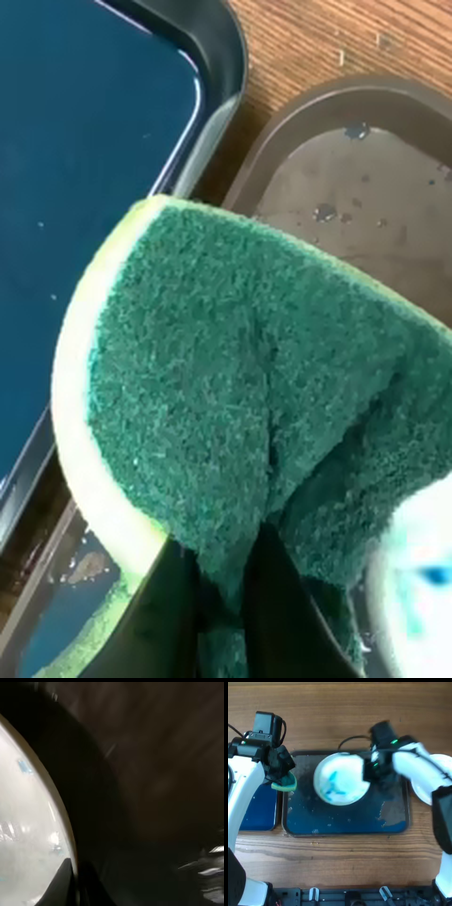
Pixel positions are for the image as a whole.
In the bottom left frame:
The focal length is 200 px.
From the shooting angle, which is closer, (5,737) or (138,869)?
(5,737)

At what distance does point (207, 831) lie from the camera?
3.96 inches

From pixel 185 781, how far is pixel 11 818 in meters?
0.08

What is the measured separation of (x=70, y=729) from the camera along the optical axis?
8.7cm

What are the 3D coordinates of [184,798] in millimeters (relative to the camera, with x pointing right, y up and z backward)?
(31, -2, -96)

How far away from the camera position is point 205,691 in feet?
0.26

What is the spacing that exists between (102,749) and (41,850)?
0.06 meters

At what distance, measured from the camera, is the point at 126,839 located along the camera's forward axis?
4.21 inches

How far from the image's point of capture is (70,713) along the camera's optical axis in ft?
0.29

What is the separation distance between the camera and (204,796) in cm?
9.5

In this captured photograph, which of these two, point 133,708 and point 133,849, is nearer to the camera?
point 133,708

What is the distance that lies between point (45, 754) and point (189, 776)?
63 mm

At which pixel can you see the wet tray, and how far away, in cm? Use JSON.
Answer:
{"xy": [178, 775], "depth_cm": 9.2}

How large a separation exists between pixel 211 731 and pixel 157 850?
0.06m

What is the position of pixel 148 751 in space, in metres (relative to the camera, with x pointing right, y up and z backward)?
(0.015, 0.018, -0.090)

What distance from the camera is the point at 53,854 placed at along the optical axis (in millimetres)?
92

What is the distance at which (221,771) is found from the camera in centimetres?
9.0

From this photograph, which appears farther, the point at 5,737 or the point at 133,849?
the point at 133,849
